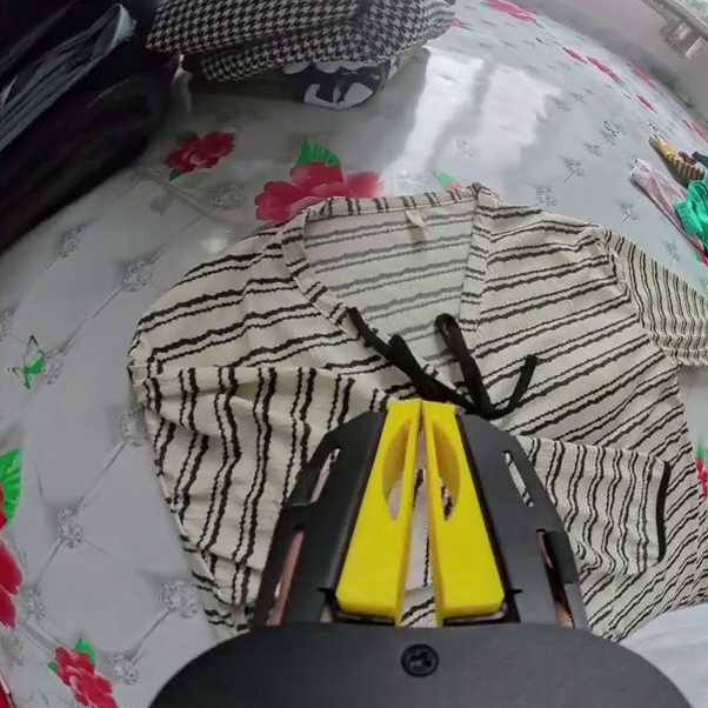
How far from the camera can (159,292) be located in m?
0.296

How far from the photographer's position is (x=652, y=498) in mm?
249

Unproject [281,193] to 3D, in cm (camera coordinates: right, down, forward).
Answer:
(-8.2, -17.1, 34.1)

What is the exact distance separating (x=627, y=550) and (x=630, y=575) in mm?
40

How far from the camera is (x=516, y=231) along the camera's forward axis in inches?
13.67

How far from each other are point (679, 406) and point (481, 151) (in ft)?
1.485

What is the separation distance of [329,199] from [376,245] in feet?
0.222

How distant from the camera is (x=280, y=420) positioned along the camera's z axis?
0.784ft

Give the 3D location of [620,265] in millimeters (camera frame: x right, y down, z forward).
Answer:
(358, -140, 356)

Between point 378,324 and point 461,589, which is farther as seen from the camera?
point 378,324

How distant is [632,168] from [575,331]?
0.522m

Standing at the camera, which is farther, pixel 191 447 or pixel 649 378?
pixel 649 378

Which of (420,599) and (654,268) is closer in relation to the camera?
(420,599)

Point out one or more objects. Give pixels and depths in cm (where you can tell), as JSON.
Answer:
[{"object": "striped long sleeve", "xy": [354, 347], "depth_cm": 28.9}, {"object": "floral bed", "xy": [93, 325]}]

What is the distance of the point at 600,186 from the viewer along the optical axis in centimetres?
42.7

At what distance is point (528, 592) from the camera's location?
49 millimetres

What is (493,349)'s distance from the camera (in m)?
0.301

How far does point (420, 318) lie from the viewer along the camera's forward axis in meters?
0.306
